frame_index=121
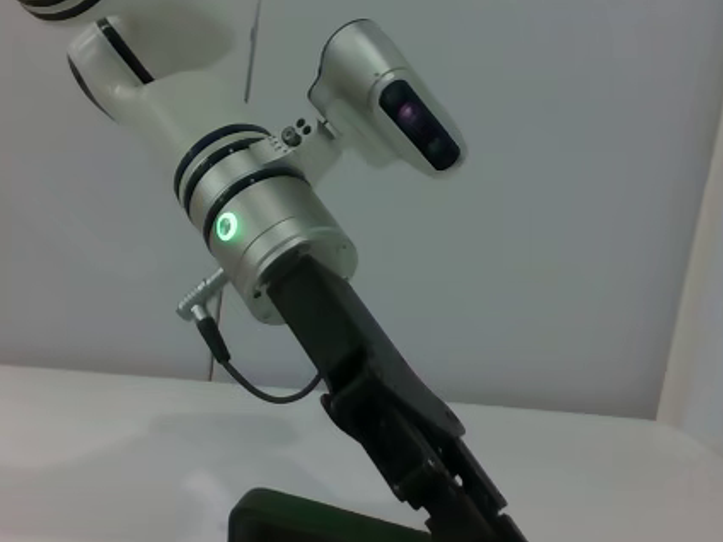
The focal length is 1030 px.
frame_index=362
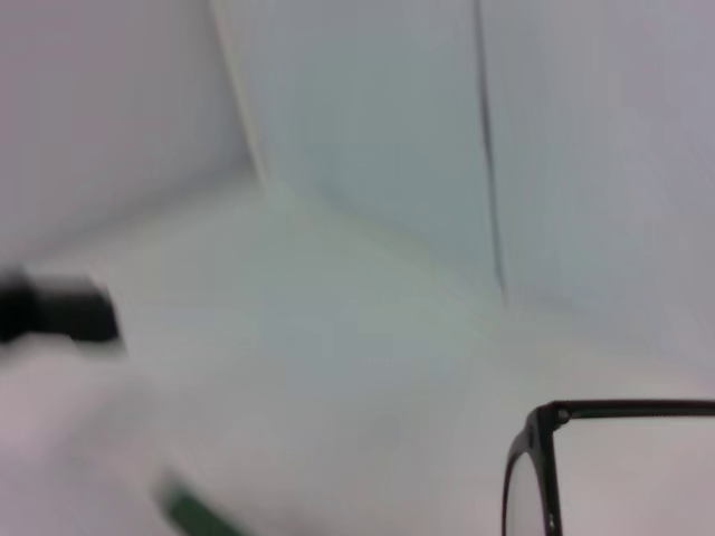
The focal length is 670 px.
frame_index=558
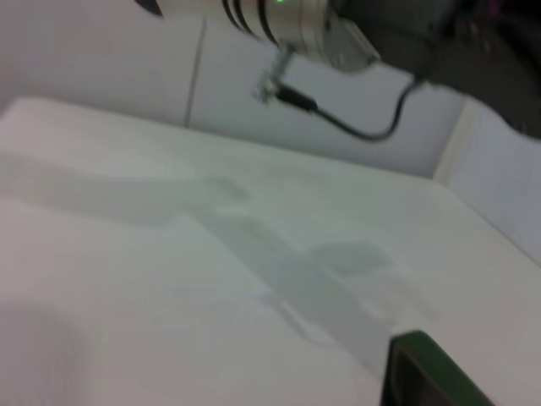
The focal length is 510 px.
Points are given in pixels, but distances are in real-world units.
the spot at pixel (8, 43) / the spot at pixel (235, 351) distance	44.2 cm
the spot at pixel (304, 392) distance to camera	30.3 cm
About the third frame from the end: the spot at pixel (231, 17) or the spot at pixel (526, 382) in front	the spot at pixel (231, 17)
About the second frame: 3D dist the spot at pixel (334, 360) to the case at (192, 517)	19.1 cm
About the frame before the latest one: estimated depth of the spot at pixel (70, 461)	53.4 cm
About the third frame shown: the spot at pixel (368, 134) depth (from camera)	70.0 cm
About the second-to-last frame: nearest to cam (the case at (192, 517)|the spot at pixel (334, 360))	the case at (192, 517)
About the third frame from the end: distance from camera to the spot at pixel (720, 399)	79.3 cm
